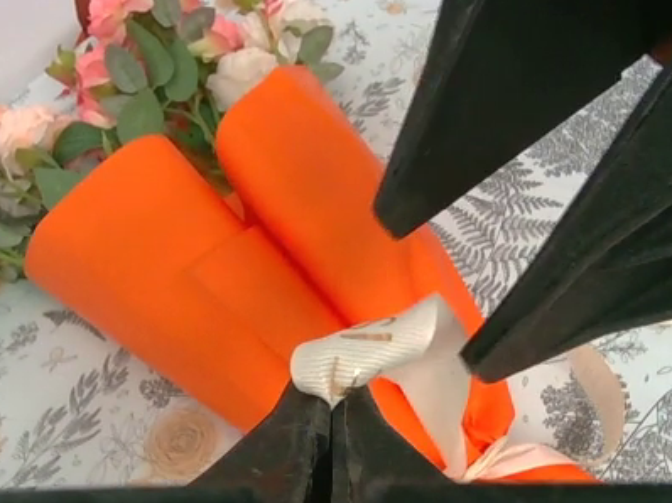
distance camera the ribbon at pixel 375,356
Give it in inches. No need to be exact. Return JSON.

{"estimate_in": 5}

